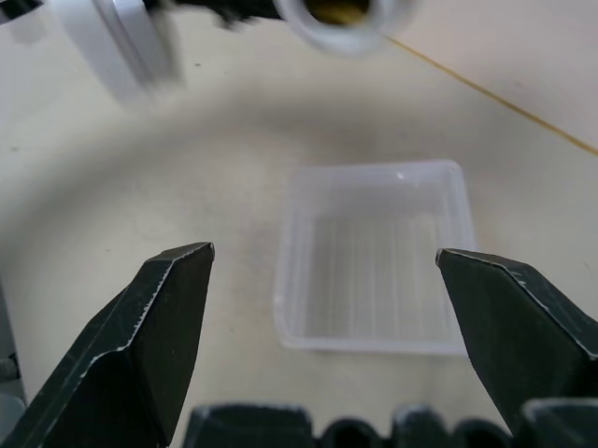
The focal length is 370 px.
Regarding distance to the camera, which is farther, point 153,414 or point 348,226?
point 348,226

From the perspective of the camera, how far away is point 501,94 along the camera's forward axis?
0.983ft

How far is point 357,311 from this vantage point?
229 millimetres

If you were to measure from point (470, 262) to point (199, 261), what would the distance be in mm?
66

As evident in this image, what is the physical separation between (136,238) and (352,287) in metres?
0.166

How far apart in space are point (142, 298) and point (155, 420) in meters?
0.022

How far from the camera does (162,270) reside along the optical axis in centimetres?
7.3

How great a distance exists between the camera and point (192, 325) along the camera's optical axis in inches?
3.32

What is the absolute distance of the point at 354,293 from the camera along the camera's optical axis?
236mm

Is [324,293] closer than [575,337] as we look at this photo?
No

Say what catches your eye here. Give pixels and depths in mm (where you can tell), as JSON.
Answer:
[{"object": "jar", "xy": [346, 15]}, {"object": "box", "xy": [374, 272], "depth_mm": 241}]

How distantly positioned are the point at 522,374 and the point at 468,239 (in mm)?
181

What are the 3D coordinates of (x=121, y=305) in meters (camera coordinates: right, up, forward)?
(-0.030, -0.015, 0.065)

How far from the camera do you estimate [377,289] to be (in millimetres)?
235

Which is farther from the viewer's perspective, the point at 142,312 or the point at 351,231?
the point at 351,231

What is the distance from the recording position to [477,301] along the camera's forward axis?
8.3 cm

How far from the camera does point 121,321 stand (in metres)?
0.062

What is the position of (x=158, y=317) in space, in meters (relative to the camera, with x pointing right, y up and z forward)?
(-0.024, -0.017, 0.066)
